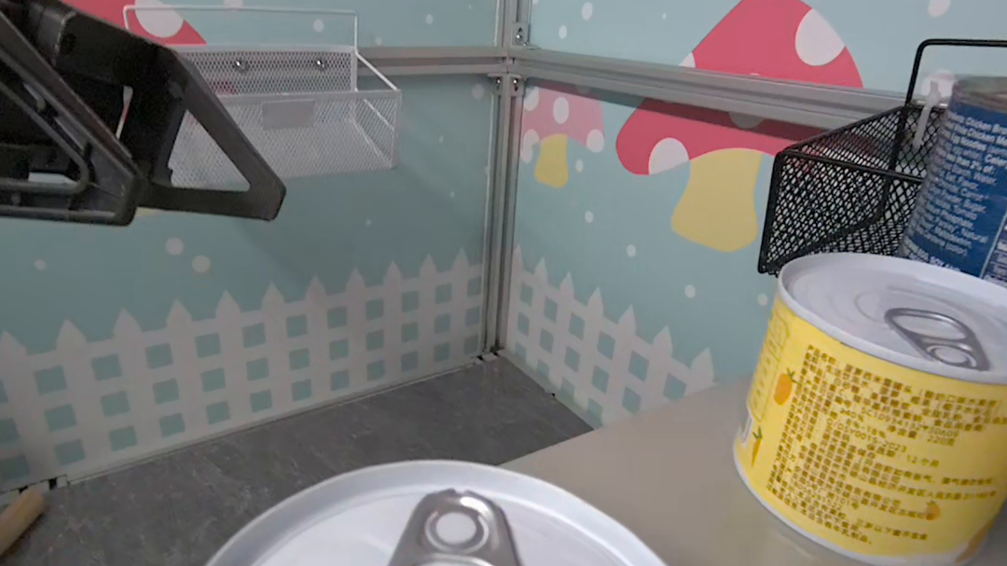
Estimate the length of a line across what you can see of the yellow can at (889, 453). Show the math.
True span ≈ 9.3 cm
Edges: (858, 557), (947, 269)
Span in the image = √((947 - 858)² + (557 - 269)²) = 301 px
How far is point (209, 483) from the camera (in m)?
0.726
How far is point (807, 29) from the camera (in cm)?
55.7
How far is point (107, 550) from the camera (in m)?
0.637
